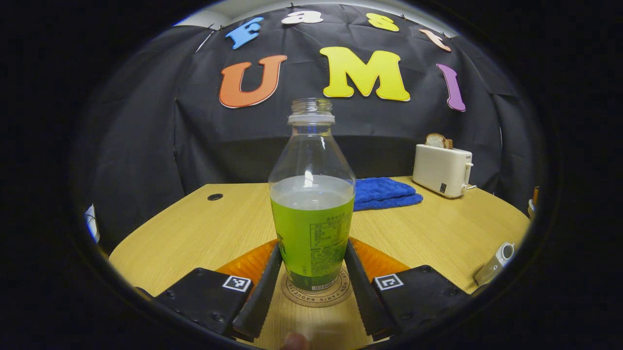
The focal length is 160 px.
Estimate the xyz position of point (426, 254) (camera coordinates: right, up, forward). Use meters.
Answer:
(0.164, -0.123, 0.148)

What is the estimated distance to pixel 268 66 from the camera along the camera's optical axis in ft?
1.443

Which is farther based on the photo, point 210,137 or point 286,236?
point 210,137

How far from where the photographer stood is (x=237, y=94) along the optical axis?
1.545ft

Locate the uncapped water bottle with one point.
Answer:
(311, 214)

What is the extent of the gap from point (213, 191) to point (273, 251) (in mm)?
476

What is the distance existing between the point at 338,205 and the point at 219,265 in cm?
20.0

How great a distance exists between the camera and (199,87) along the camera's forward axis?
1.476 ft

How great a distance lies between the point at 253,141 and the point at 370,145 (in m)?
0.396

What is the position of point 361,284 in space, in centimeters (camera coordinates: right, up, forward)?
(3.2, -7.6, 7.2)

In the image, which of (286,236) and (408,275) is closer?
(408,275)

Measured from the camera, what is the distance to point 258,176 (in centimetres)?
54.9

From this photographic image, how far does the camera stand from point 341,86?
0.424 m

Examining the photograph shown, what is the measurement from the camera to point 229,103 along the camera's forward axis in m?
0.479

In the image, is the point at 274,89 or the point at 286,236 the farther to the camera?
the point at 274,89

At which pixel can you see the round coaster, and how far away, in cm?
[316, 294], 12.0 cm

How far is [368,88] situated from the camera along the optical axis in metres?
0.417

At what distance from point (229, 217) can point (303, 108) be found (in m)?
0.315

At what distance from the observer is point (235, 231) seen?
0.250 m
